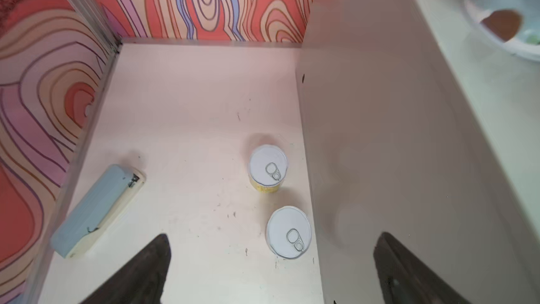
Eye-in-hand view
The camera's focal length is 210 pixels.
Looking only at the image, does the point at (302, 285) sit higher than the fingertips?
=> No.
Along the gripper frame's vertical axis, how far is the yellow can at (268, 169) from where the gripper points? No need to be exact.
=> The gripper's vertical error to the yellow can at (268, 169), expressed in its own frame, is 0.15 meters down.
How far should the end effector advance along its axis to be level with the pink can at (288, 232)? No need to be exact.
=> Along where the gripper points, the separation between its tips and the pink can at (288, 232) is 0.17 meters.
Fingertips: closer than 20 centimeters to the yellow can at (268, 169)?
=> no
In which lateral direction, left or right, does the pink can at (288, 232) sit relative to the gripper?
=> Horizontally, the pink can at (288, 232) is offset from the gripper to the right.
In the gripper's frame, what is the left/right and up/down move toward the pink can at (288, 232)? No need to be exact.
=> To center the pink can at (288, 232) on the tool axis, the gripper moves 0.03 meters right and 0.21 meters down.
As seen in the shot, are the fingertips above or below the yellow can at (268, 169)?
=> In the shot, the fingertips are below the yellow can at (268, 169).
